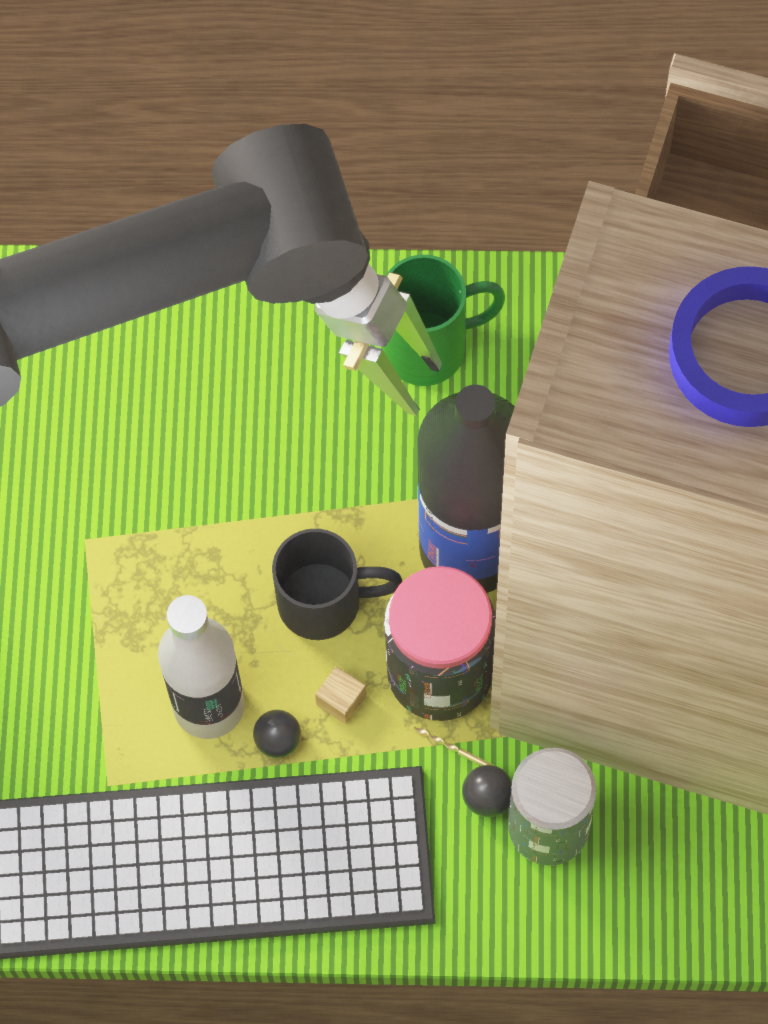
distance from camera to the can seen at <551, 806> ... 2.31 m
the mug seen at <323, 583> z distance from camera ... 2.50 m
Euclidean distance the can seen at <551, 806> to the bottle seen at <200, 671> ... 0.29 m
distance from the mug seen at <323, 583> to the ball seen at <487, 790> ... 0.24 m
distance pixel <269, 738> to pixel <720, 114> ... 0.70 m
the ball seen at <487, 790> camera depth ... 2.40 m
